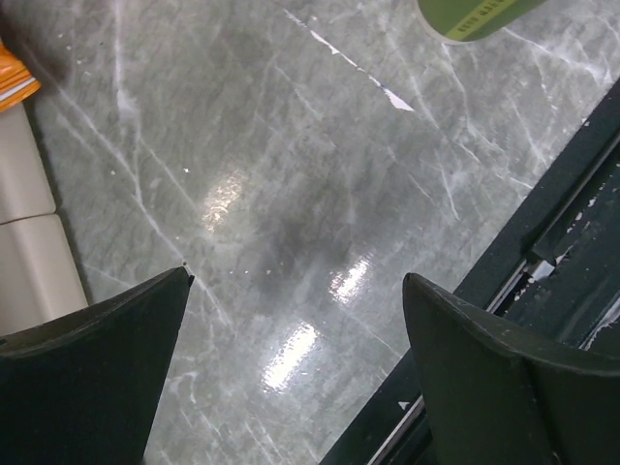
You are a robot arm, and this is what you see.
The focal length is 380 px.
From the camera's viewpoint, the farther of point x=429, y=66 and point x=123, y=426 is point x=429, y=66.
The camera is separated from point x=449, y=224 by 270 millimeters.
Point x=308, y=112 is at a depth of 259 millimeters.
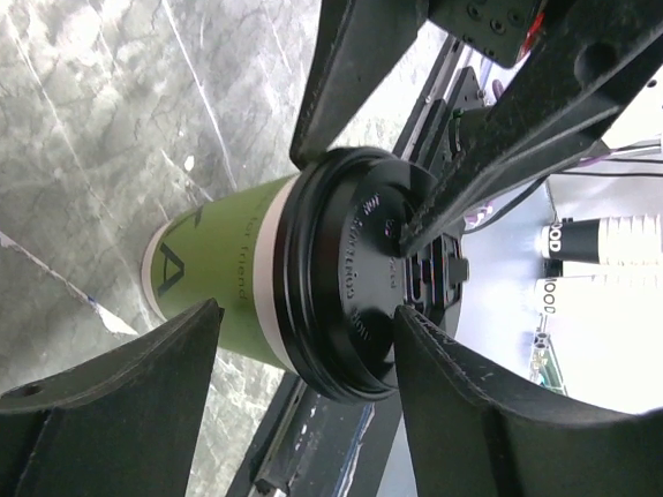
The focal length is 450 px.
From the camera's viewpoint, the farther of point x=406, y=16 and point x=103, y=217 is point x=103, y=217.
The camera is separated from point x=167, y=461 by 101 millimeters.
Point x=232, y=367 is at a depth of 254 millimeters.
